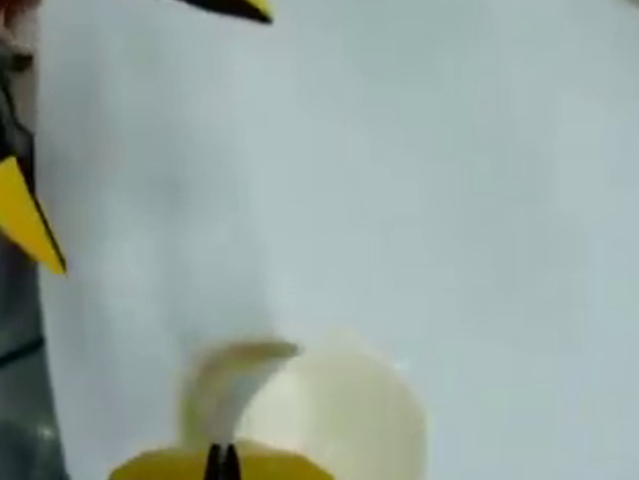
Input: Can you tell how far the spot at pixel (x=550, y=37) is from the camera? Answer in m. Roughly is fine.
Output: 0.48 m.
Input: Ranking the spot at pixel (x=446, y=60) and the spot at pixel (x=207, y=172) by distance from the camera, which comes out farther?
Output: The spot at pixel (x=446, y=60).
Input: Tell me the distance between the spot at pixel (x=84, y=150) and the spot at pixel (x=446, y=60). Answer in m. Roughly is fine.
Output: 0.35 m.
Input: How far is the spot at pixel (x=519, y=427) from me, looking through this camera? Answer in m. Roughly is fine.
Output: 0.33 m.
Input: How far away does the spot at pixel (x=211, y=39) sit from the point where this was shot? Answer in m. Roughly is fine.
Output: 0.33 m.
